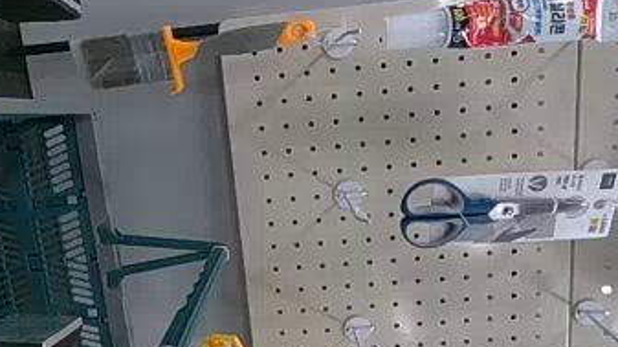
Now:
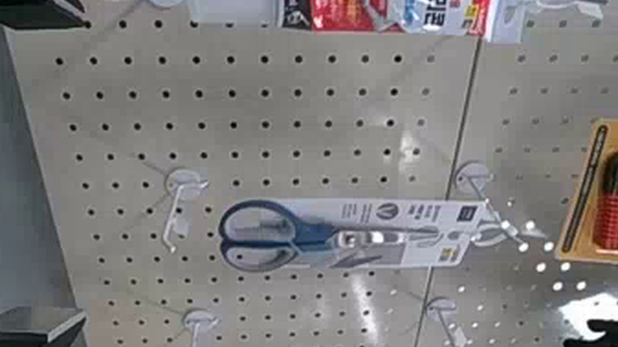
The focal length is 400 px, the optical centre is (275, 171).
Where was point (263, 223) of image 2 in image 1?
[434, 201]
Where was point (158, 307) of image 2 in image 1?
[321, 315]
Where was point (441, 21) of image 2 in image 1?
[562, 29]
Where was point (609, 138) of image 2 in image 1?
out of view
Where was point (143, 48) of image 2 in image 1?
[321, 89]
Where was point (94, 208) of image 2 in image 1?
[274, 220]
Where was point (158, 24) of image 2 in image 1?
[332, 71]
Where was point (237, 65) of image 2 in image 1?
[389, 95]
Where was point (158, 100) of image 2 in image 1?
[330, 126]
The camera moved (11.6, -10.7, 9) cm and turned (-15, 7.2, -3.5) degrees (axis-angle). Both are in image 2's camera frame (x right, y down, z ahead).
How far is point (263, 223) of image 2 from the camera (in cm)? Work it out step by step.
Same point in image 1: (434, 201)
Lens distortion: small
With the camera's turn undone = (434, 201) rotated by (15, -7.2, 3.5) degrees = (381, 104)
Shift in y = 104 − 223 = -119 px
Pixels from centre = 104 − 171 = -67 px
Depth = (focal length × move down − pixels from centre × move ahead) ÷ shift = (400 × (-10.7) − (-67) × 9) ÷ (-119) = (-4280 − (-603)) ÷ (-119) = -3677 ÷ (-119) = 30.9 cm
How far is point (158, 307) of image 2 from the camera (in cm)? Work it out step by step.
Same point in image 1: (321, 315)
Lens distortion: small
With the camera's turn undone = (321, 315) rotated by (15, -7.2, 3.5) degrees = (264, 205)
Shift in x = 264 − 158 = 106 px
Pixels from centre = 264 − 275 = -11 px
Depth = (focal length × move right − pixels from centre × move ahead) ÷ shift = (400 × 11.6 − (-11) × 9) ÷ 106 = (4640 − (-99)) ÷ 106 = 4739 ÷ 106 = 44.7 cm
